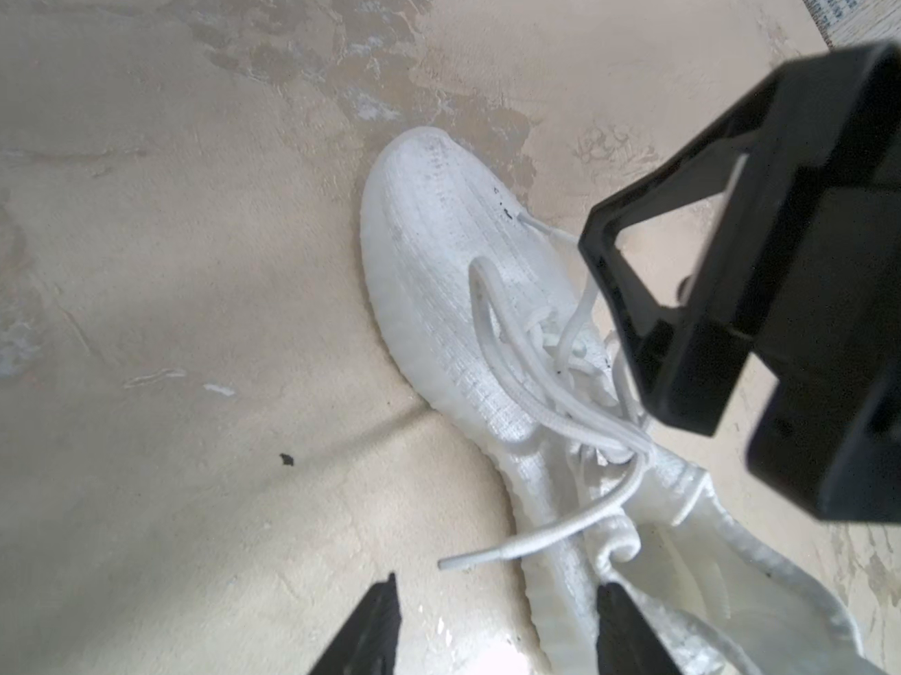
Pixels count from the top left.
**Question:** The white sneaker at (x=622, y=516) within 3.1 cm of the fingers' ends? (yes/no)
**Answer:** no

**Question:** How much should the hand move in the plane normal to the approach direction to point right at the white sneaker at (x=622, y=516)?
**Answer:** right 4.3 cm, down 2.8 cm

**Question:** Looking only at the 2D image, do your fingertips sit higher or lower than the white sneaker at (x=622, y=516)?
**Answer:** lower

